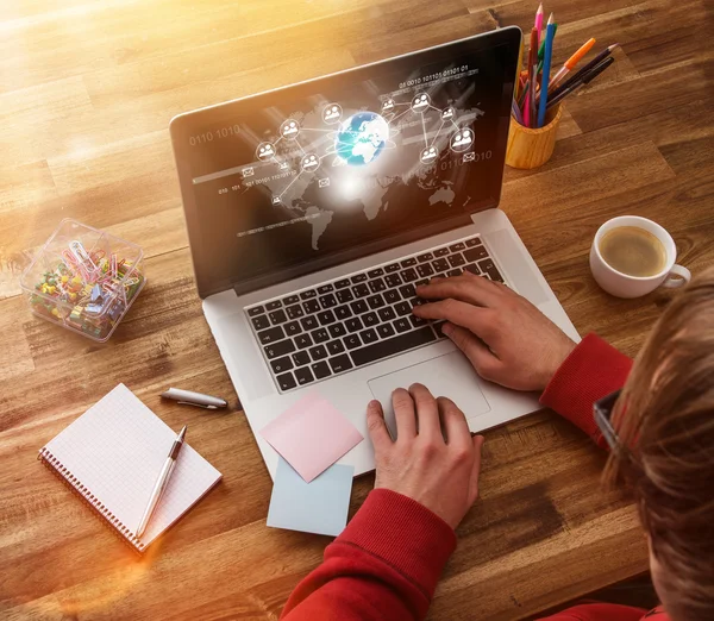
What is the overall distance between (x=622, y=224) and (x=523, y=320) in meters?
0.23

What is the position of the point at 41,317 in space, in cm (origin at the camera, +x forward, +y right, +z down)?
(108, -45, 1)

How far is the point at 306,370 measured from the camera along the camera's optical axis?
104cm

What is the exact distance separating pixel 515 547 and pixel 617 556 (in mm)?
126

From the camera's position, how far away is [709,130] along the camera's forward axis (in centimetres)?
129

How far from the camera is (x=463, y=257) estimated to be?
1143mm

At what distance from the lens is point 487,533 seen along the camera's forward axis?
3.16 feet

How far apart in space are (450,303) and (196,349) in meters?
0.36

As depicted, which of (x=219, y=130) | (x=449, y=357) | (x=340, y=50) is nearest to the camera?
(x=219, y=130)

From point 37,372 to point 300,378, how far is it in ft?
1.20

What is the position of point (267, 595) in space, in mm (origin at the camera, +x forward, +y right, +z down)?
(928, -110, 349)

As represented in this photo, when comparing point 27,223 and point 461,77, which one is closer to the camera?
point 461,77

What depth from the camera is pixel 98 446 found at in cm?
99

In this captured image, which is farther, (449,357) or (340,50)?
(340,50)

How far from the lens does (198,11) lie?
4.47 feet

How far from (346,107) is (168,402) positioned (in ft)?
1.50

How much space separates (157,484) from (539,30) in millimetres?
834

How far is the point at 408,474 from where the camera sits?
95 cm

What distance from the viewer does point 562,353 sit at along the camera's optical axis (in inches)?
40.8

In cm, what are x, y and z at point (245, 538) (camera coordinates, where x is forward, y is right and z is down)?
(95, -14, 29)

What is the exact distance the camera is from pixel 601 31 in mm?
1377

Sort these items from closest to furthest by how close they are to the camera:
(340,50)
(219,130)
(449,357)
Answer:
(219,130), (449,357), (340,50)

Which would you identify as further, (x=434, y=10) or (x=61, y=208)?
(x=434, y=10)
